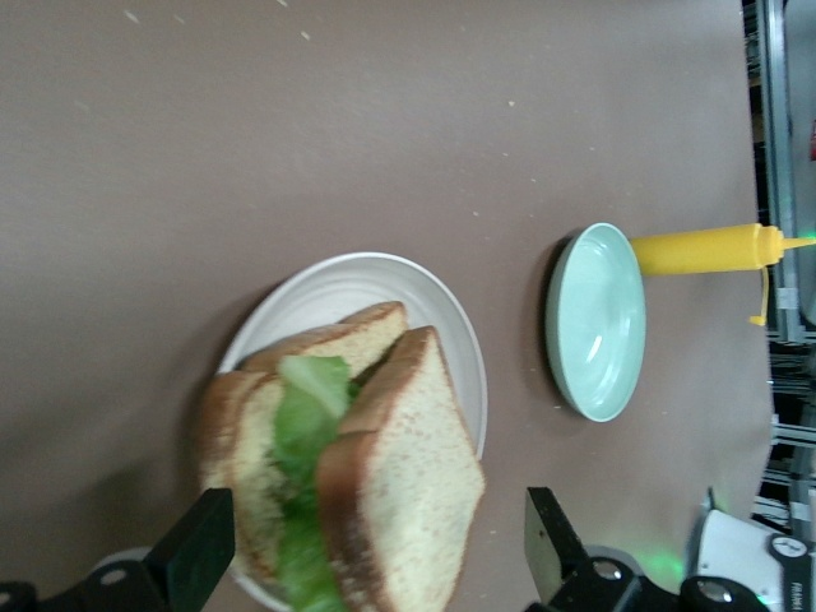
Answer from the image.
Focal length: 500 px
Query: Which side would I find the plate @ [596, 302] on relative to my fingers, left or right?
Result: Right
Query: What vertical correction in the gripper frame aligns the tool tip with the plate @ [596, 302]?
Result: Up 3.9 cm
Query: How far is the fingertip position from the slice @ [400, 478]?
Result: About 5.0 cm
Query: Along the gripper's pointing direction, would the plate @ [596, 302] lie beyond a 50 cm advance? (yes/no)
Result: No
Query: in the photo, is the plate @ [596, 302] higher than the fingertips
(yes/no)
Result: Yes
